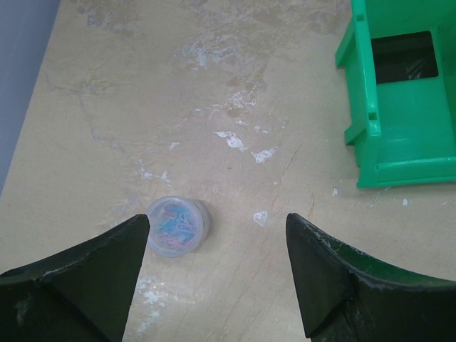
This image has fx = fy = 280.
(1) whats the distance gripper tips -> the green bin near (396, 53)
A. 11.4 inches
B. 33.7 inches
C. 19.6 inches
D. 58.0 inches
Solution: A
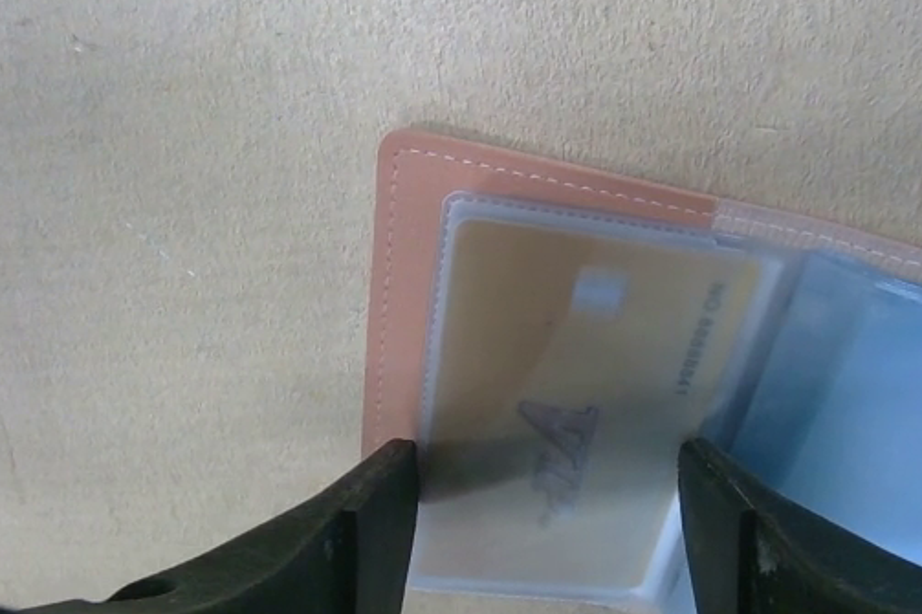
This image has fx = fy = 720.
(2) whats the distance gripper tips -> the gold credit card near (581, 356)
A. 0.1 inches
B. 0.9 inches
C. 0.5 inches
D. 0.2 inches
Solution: B
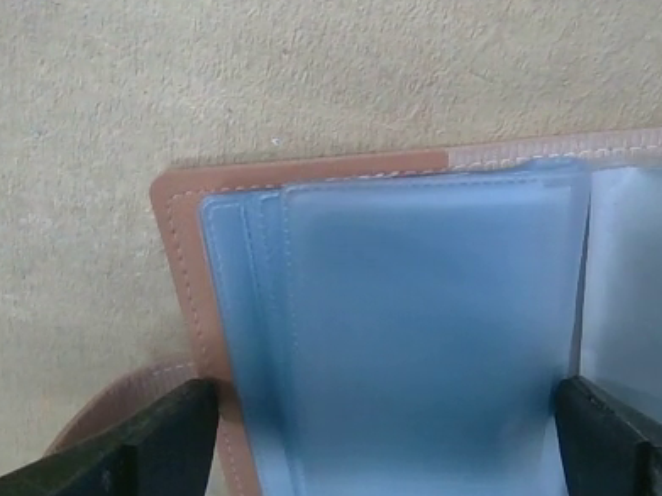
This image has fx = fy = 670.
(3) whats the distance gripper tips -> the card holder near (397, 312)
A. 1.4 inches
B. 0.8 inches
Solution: B
